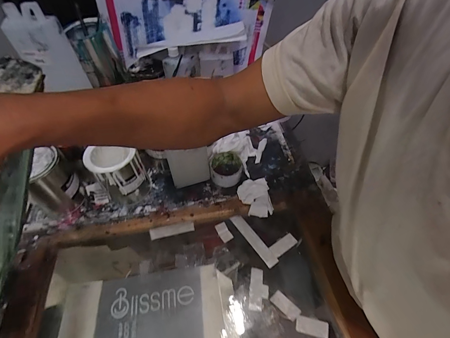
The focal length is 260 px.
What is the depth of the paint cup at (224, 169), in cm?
67.9
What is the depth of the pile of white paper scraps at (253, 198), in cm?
64.0
